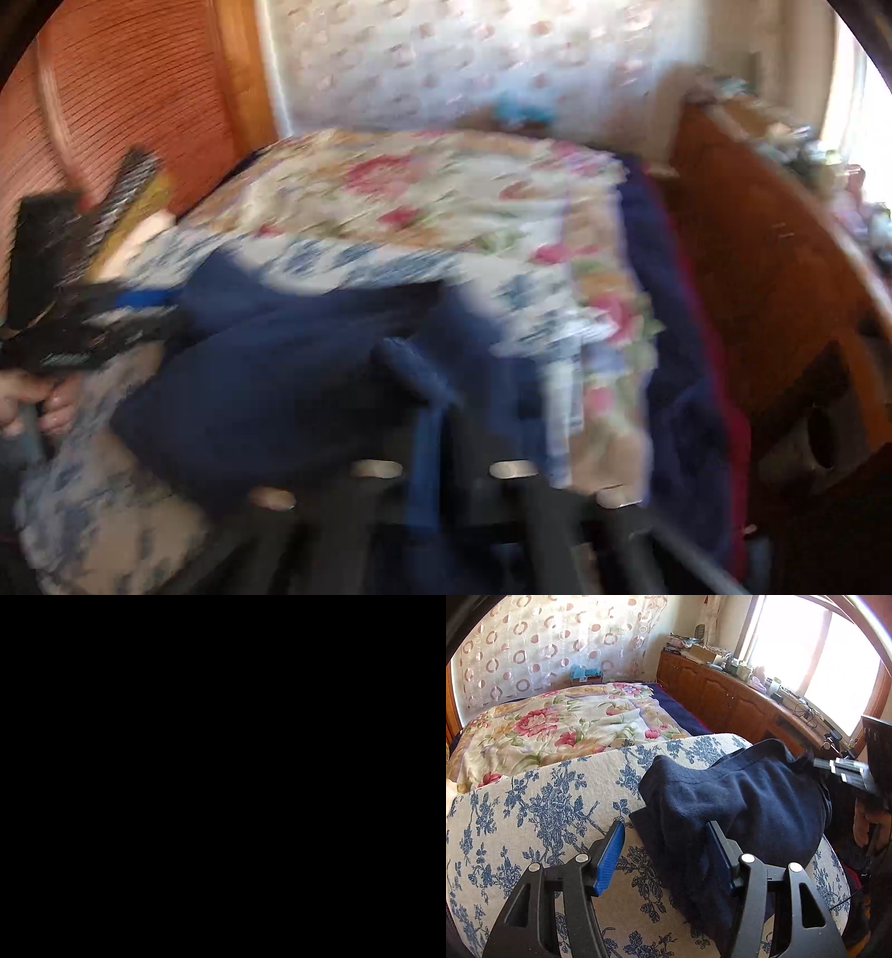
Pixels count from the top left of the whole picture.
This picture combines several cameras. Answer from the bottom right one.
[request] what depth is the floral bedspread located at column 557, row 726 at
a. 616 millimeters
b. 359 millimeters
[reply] a
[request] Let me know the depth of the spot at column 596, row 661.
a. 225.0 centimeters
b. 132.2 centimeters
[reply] b
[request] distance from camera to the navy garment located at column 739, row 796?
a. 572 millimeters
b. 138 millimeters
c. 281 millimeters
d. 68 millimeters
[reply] b
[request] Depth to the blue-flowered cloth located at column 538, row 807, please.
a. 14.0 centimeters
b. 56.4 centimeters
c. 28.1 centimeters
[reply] a
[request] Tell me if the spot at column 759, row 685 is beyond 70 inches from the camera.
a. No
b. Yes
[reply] a
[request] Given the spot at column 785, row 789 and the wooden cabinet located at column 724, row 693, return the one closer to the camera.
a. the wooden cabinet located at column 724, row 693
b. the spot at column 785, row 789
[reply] b
